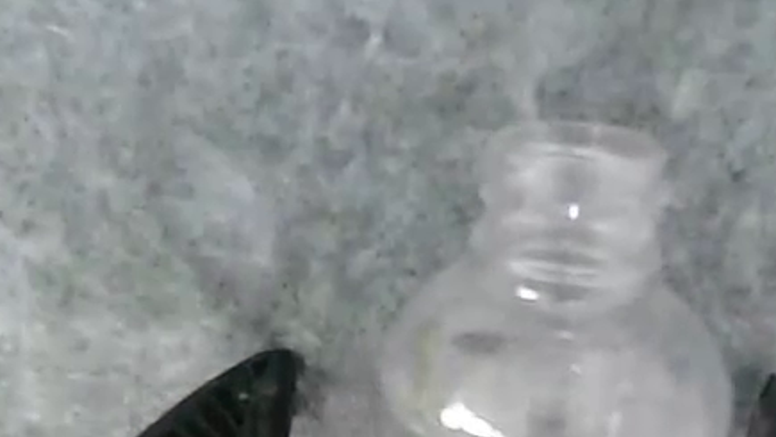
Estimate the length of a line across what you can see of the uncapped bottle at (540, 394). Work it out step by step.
True size ≈ 4.9 cm
Edges: (375, 389), (735, 402)
Size in the image = √((735 - 375)² + (402 - 389)²) = 360 px
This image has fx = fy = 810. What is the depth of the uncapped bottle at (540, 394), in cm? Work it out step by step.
Depth = focal length · true size / size in the image = 810 · 4.9 / 360 = 11.0 cm
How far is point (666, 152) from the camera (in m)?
0.10
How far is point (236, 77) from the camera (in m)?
0.10
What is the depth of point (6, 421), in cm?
12.3
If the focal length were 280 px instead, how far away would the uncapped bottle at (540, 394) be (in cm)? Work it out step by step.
Depth = focal length · true size / size in the image = 280 · 4.9 / 360 = 3.8 cm
